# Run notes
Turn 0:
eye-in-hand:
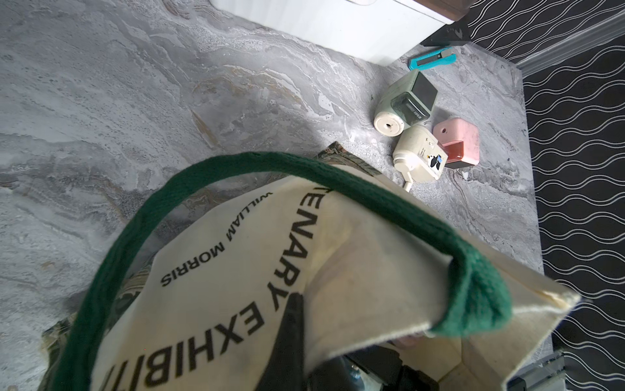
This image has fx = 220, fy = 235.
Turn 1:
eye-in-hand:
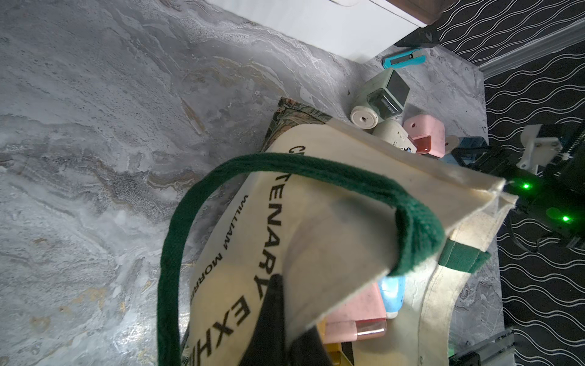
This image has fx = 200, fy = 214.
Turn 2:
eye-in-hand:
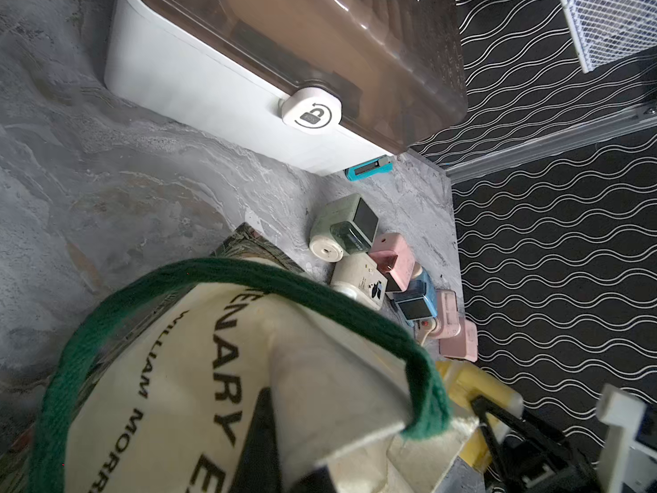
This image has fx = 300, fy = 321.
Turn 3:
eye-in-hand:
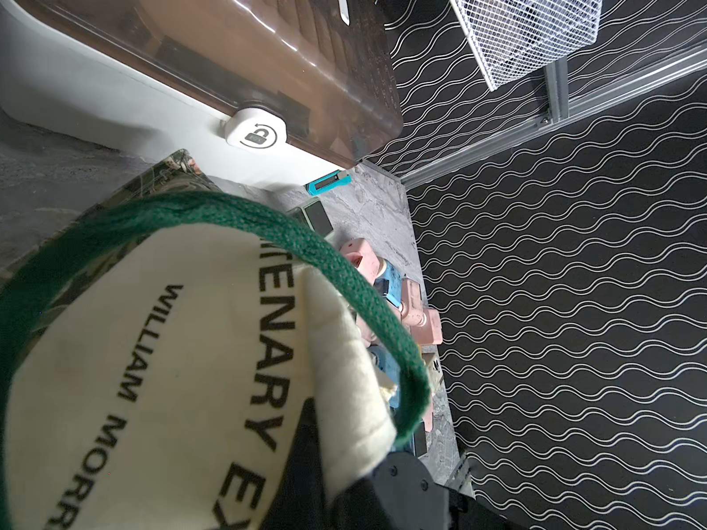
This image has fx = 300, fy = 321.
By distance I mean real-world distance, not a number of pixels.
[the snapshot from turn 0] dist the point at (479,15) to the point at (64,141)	775 millimetres
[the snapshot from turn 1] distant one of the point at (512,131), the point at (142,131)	The point at (512,131)
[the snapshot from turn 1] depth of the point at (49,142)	207 millimetres
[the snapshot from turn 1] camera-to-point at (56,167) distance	208 millimetres
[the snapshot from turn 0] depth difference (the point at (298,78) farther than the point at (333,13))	50 millimetres
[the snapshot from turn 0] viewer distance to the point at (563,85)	596 millimetres
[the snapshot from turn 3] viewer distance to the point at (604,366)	714 millimetres
